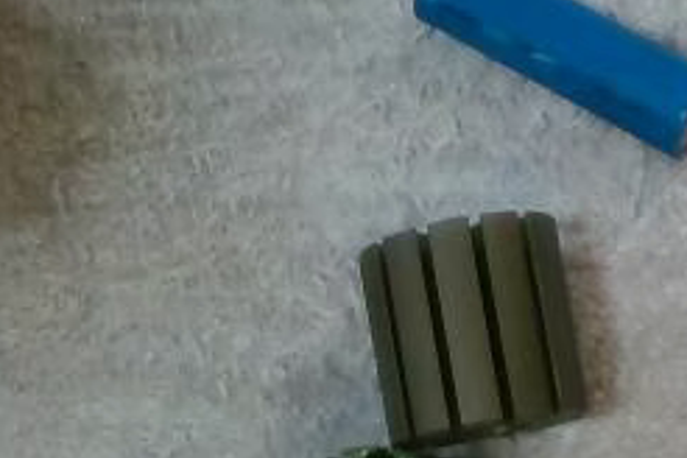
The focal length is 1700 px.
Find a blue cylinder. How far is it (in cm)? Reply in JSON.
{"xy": [632, 82], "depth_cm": 33.6}
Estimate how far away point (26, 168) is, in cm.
41.1
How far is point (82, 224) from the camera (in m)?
0.404
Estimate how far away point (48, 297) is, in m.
0.407
